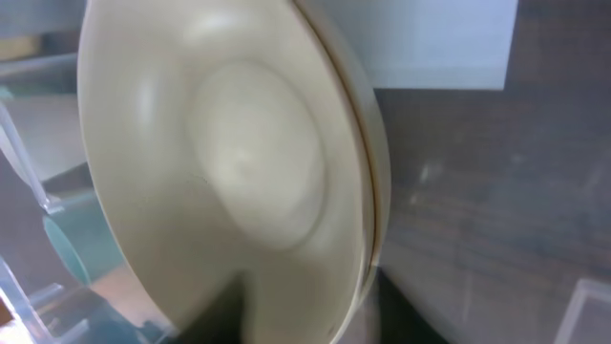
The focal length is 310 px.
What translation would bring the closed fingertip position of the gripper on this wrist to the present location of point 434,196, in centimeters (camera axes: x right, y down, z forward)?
(6.4, -2.2, 5.5)

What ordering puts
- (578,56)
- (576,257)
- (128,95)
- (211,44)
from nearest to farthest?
(578,56) → (576,257) → (211,44) → (128,95)

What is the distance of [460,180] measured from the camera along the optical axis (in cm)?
13.9

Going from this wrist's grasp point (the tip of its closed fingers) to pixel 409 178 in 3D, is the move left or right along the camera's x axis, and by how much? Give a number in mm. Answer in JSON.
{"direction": "right", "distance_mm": 53}

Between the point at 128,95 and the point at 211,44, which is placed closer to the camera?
the point at 211,44

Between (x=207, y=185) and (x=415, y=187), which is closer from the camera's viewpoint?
(x=415, y=187)

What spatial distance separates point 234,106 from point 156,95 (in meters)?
0.06

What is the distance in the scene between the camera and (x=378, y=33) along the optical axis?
0.14 m

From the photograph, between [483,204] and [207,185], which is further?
[207,185]

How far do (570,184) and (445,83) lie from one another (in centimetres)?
6.1

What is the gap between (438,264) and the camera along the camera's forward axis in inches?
6.37

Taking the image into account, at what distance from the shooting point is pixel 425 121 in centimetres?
13.9

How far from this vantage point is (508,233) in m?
0.14

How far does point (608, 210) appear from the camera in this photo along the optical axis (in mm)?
114

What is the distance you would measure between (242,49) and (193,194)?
0.11 m

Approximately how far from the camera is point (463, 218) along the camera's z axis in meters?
0.15

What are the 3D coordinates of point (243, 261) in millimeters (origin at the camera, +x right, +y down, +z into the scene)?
(-40, 62, 211)

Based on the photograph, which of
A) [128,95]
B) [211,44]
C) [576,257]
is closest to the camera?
[576,257]

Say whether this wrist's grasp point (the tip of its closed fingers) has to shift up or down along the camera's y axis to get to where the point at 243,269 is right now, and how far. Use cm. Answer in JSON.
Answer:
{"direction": "down", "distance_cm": 3.2}

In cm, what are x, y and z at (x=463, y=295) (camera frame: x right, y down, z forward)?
(8.4, 6.5, 16.1)

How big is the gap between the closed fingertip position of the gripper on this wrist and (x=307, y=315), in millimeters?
83

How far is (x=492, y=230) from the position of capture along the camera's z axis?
0.14 m

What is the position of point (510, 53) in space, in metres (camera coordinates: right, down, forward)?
(0.076, -0.043, 0.112)

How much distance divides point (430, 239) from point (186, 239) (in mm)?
164

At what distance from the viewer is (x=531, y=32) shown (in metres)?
0.11

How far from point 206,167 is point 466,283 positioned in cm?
17.7

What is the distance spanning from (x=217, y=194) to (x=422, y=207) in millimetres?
141
